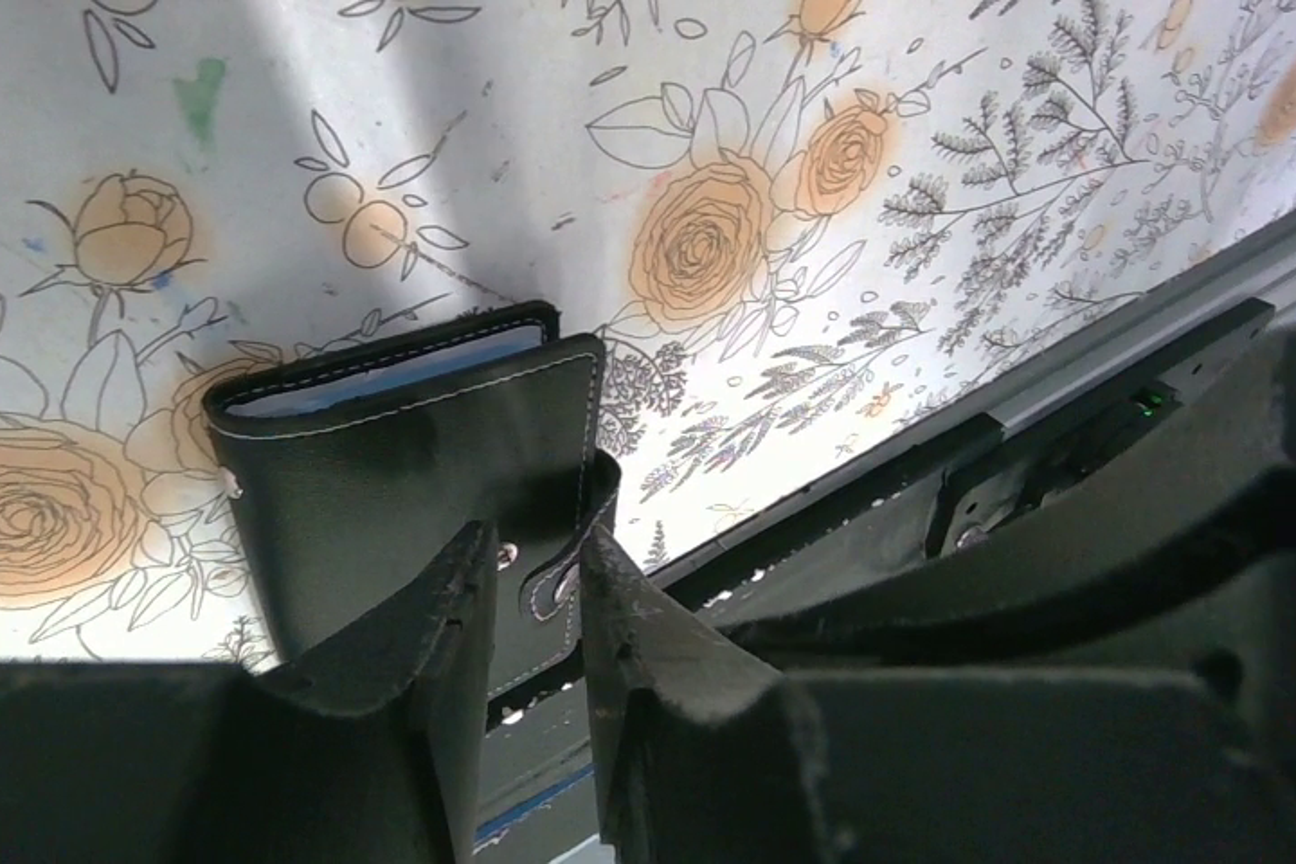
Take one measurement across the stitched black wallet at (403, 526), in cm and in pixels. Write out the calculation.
True size ≈ 8.4 cm
Edge pixels: (251, 567), (616, 469)
Size in the image = √((616 − 251)² + (567 − 469)²) = 378 px
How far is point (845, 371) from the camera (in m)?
0.235
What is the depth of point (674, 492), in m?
0.227
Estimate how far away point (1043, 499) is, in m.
0.350
